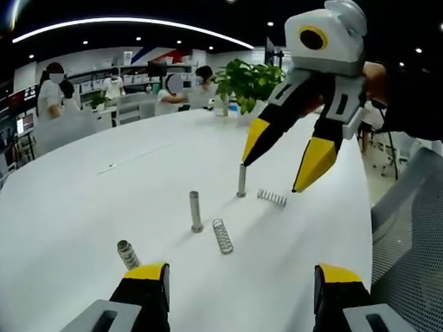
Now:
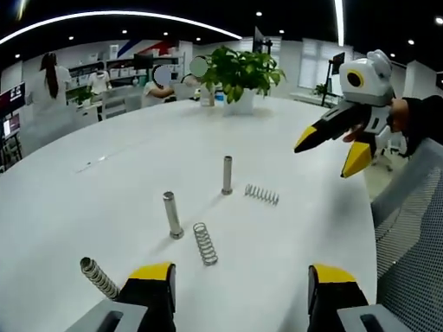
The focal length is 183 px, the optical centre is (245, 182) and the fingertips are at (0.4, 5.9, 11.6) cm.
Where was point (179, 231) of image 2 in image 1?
[200, 226]
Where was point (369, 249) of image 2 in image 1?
[366, 250]
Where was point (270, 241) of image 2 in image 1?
[279, 238]
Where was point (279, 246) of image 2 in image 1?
[287, 243]
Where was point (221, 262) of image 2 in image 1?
[235, 256]
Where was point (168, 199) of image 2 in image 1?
[193, 197]
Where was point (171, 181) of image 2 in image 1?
[190, 184]
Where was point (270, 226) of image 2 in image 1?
[279, 226]
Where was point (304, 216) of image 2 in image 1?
[309, 218]
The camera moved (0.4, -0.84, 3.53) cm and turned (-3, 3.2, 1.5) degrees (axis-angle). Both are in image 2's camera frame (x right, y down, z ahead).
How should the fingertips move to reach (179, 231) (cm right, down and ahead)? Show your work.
Same point in image 1: (200, 226)
Lens distortion: too large to triangulate
Depth ≈ 19.5 cm
Right of the camera ≈ -7.6 cm
Down from the camera ≈ 5.6 cm
From the fingertips = (right, down, depth) − fingertips = (-7.6, 5.6, 19.5) − (0.4, 5.9, 11.6) = (-8.0, -0.3, 7.9) cm
Would the fingertips close on that exact spot? no
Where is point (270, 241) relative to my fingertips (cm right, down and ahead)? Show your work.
Same point in image 1: (279, 238)
Lens distortion: small
With the camera's turn undone = (279, 238) rotated by (3, -3.2, -1.5) degrees = (269, 226)
Shift in y = 226 − 241 = -15 px
Pixels from centre = 226 − 182 = 44 px
Depth = (focal length × move down − pixels from centre × move ahead) ÷ shift = (183 × (-0.84) − 44 × 3.53) ÷ (-15) = (-153.72 − 155.32) ÷ (-15) = -309.04 ÷ (-15) = 20.6 cm
Right of the camera ≈ 2.9 cm
Down from the camera ≈ 7.0 cm
From the fingertips = (right, down, depth) − fingertips = (2.9, 7.0, 20.6) − (0.4, 5.9, 11.6) = (2.5, 1.1, 9.0) cm
Would the fingertips close on that exact spot? no
